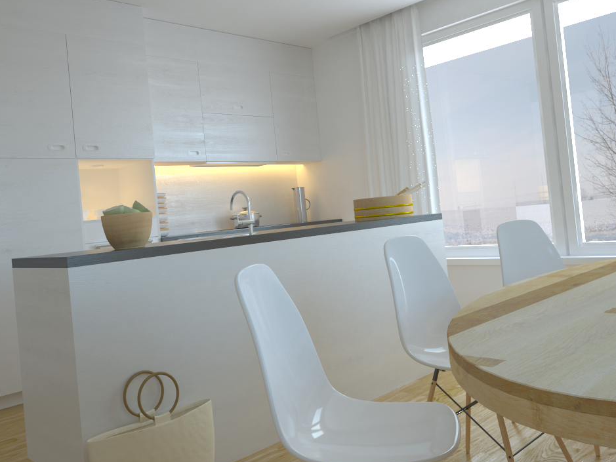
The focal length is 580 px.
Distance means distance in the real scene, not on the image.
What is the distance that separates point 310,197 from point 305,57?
1424 millimetres

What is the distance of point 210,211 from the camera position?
17.6 feet

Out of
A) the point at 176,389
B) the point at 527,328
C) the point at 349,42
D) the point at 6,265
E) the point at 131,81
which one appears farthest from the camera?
the point at 349,42

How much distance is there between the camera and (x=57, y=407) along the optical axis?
2219 mm

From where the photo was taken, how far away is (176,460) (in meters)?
2.16

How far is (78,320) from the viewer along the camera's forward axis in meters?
2.07

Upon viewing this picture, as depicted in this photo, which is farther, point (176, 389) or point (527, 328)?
point (176, 389)

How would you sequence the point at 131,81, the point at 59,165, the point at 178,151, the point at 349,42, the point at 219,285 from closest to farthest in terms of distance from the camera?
the point at 219,285, the point at 59,165, the point at 131,81, the point at 178,151, the point at 349,42

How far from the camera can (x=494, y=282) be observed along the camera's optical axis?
4.63 meters

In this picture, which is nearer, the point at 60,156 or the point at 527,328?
the point at 527,328

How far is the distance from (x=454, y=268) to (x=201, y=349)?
2966 mm

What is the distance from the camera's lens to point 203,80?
489cm

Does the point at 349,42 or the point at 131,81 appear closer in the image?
the point at 131,81

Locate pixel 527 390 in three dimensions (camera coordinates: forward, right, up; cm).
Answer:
(91, 34, -24)

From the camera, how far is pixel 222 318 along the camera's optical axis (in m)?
2.51

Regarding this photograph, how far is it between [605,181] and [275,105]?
9.47 feet

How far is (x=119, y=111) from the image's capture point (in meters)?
4.13

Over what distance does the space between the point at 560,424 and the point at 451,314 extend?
147cm

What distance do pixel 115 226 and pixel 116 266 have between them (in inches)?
7.9

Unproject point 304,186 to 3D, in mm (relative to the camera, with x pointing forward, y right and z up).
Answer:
(6064, -34, 468)

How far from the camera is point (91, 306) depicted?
2.11 meters

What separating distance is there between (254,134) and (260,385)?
3.07m

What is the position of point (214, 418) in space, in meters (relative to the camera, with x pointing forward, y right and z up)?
(2.46, -0.39, -0.78)
